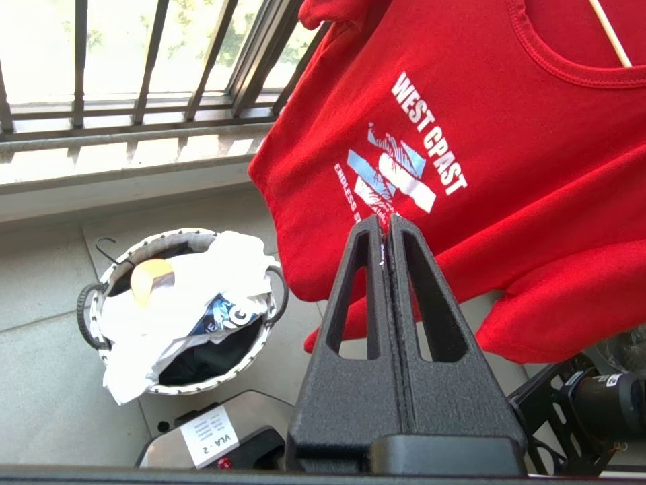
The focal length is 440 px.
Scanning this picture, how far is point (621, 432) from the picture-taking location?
0.55m

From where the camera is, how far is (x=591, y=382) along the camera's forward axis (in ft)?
1.94

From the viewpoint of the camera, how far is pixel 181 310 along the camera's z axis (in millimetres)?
1000

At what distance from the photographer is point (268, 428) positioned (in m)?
1.00

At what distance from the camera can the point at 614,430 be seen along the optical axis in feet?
1.84

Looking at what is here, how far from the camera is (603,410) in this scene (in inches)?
22.28

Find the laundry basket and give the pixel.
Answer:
[115, 269]

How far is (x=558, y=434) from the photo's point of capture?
0.62 m
